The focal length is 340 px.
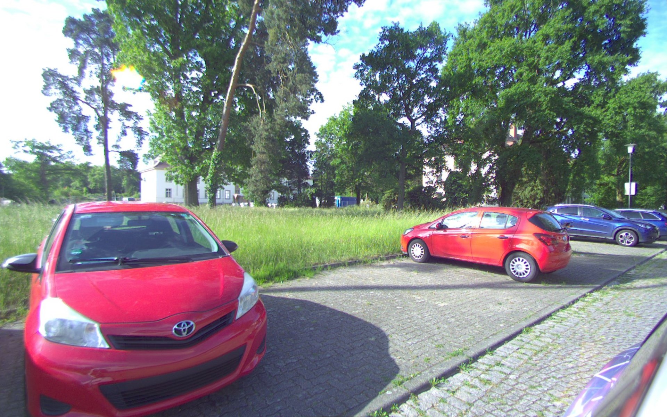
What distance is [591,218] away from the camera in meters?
14.6

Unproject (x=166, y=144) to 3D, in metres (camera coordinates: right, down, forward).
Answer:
(-13.14, -4.68, 27.89)

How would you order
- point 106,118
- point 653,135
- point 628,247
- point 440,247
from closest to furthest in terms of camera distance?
point 440,247
point 628,247
point 106,118
point 653,135

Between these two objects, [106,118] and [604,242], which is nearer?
[604,242]

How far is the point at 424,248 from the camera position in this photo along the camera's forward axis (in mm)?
8826

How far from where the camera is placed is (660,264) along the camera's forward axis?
911cm

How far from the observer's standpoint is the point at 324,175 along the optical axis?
5559 cm

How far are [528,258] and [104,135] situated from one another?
42375mm

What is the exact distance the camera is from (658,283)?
690 centimetres

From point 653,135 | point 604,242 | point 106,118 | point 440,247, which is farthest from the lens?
point 653,135

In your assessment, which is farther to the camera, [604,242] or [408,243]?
[604,242]

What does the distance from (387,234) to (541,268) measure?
14.0 feet

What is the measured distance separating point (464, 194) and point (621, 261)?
4718 cm

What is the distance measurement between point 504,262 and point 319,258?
408 cm

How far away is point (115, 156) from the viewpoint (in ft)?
130

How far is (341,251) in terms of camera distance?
8761mm

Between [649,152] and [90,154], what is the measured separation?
253 ft

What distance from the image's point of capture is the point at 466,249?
8007 mm

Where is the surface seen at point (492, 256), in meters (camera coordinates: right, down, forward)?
(3.58, 1.10, 7.55)

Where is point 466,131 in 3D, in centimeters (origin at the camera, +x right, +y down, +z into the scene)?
(1133, -579, 2849)

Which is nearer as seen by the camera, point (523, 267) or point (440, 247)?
point (523, 267)

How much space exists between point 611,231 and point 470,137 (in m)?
18.3

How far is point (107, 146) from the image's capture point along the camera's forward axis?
37.5 m
